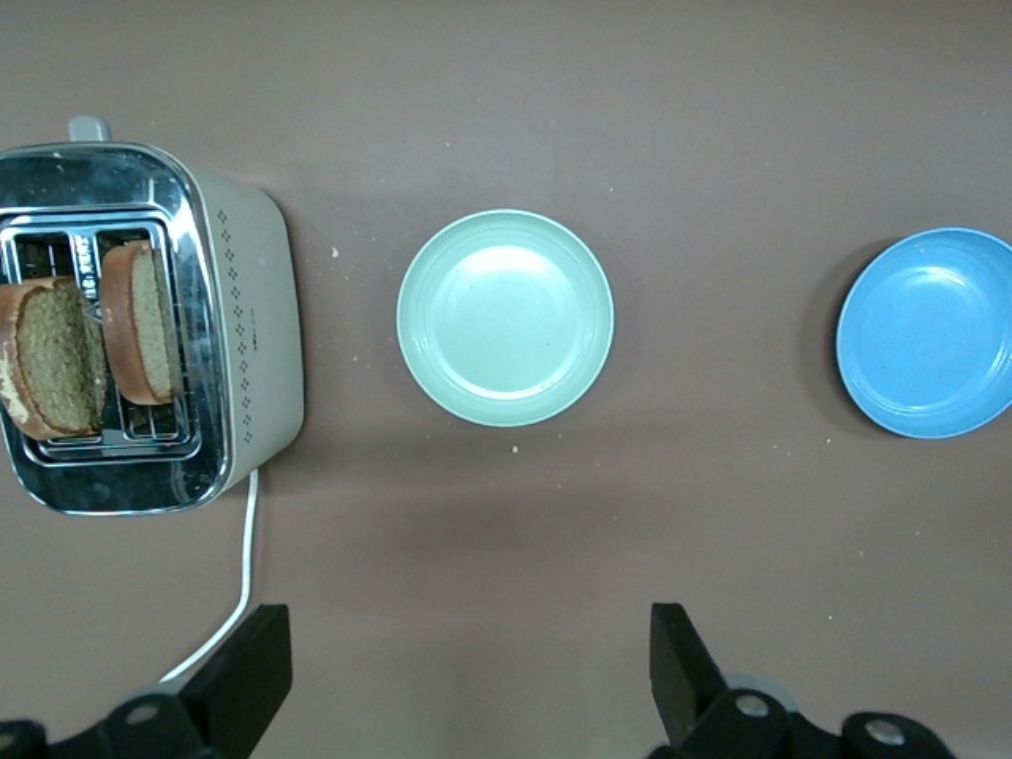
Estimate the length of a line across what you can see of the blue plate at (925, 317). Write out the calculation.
True span ≈ 19.4 cm
Edge pixels: (924, 233), (924, 437)
Span in pixels = 437 − 233 = 204 px
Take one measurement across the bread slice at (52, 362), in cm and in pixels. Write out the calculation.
True span ≈ 10.2 cm
Edge pixels: (52, 279), (52, 437)
Span in pixels = 437 − 279 = 158 px
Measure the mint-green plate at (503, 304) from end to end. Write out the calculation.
True span ≈ 19.8 cm
Edge pixels: (505, 211), (505, 426)
Span in pixels = 426 − 211 = 215 px
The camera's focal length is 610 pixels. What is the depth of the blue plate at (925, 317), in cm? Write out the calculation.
Depth = focal length × true span ÷ span in pixels = 610 × 19.4 ÷ 204 = 58.0 cm
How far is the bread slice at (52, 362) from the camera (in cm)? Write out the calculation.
Depth = focal length × true span ÷ span in pixels = 610 × 10.2 ÷ 158 = 39.4 cm
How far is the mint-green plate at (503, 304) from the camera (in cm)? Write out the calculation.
Depth = focal length × true span ÷ span in pixels = 610 × 19.8 ÷ 215 = 56.2 cm
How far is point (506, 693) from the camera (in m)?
0.650
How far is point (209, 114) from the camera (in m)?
0.552
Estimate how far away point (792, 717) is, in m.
0.102
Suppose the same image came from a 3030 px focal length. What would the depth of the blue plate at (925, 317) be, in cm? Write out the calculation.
Depth = focal length × true span ÷ span in pixels = 3030 × 19.4 ÷ 204 = 288.1 cm
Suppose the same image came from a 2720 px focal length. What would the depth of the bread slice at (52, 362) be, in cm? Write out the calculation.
Depth = focal length × true span ÷ span in pixels = 2720 × 10.2 ÷ 158 = 175.6 cm
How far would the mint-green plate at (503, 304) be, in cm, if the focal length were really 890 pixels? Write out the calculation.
Depth = focal length × true span ÷ span in pixels = 890 × 19.8 ÷ 215 = 82.0 cm
